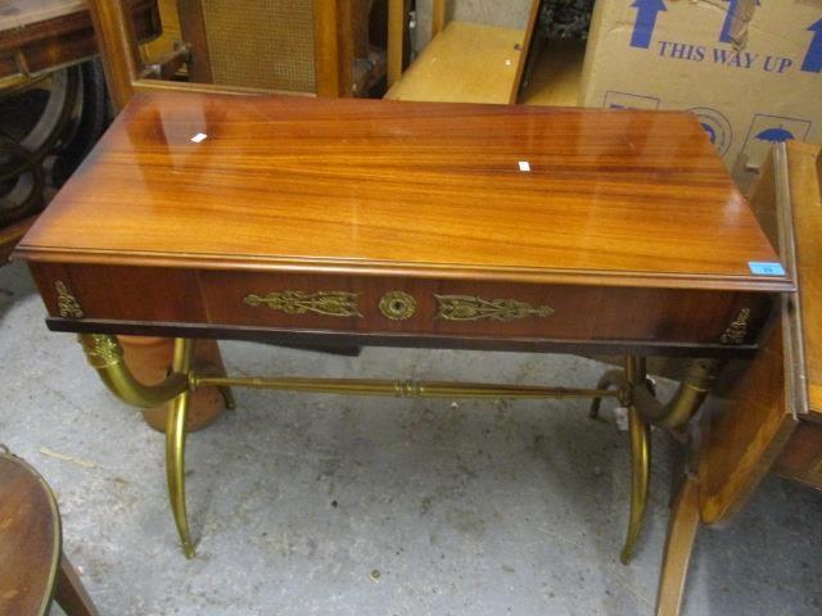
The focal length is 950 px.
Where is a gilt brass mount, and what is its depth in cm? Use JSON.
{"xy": [487, 308], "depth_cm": 135.7}
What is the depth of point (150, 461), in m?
2.024
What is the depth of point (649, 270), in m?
1.315
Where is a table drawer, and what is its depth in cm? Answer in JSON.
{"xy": [402, 306], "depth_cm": 136.6}
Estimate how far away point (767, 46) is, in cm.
170.3
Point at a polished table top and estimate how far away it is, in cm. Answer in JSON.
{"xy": [409, 196], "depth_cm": 144.4}
